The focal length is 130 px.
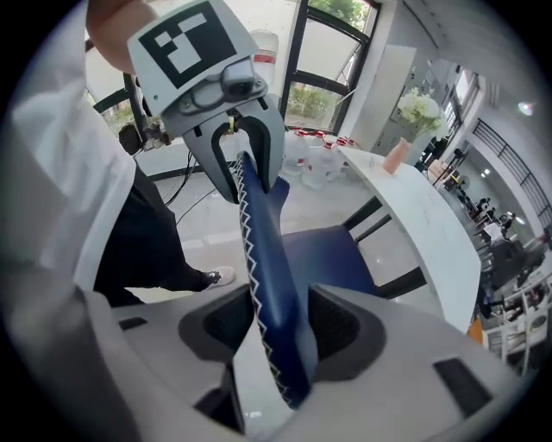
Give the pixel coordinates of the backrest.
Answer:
(266,267)

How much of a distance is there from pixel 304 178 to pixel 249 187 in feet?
4.63

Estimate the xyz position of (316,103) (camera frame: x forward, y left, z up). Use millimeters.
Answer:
(1418, -489, 1618)

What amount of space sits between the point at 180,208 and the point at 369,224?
1956 mm

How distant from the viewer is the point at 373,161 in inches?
17.11

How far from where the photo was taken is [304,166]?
55.25 inches

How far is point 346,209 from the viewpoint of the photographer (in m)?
1.35

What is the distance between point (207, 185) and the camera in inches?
50.23

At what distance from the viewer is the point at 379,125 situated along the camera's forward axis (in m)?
1.07

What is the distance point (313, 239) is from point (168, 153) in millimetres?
1663

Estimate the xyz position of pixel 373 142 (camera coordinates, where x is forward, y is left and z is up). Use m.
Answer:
(1.219, -1.081, 0.906)

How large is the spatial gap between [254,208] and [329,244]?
534 millimetres

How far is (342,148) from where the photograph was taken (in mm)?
436

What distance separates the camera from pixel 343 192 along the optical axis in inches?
59.34

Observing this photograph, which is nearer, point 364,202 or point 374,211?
point 374,211

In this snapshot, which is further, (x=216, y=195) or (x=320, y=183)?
(x=320, y=183)

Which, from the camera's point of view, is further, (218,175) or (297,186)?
(297,186)

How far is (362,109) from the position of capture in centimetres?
118.8
